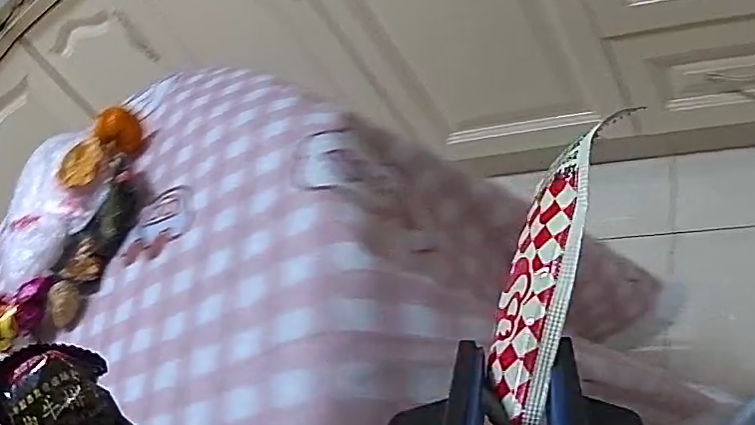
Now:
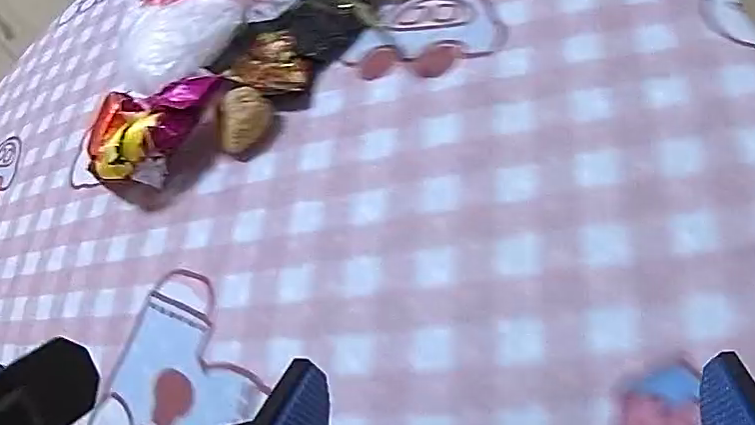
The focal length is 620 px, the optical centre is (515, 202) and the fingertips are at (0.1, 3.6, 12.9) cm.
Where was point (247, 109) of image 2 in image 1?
[61, 297]
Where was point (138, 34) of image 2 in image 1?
[8, 252]
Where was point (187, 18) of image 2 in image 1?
[33, 237]
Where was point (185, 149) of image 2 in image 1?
[42, 327]
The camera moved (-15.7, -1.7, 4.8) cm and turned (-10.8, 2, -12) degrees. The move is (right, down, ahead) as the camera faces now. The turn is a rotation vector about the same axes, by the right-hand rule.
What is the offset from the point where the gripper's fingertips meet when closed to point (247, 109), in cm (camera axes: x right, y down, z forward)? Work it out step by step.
Same point in image 1: (61, 297)
Lens distortion: too large to triangulate
Depth by eye ≈ 20.9 cm
Right of the camera ≈ -9.8 cm
Down from the camera ≈ -3.4 cm
Offset = (right, down, depth) - fingertips = (-9.8, -3.4, 20.9) - (0.1, 3.6, 12.9) = (-9.9, -7.0, 8.0) cm
Between the fingers? no
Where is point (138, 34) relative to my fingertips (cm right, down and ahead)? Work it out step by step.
Same point in image 1: (8, 252)
Lens distortion: too large to triangulate
Depth by eye ≈ 21.7 cm
Right of the camera ≈ -15.8 cm
Down from the camera ≈ -7.0 cm
Offset = (right, down, depth) - fingertips = (-15.8, -7.0, 21.7) - (0.1, 3.6, 12.9) = (-15.9, -10.6, 8.8) cm
Between the fingers? no
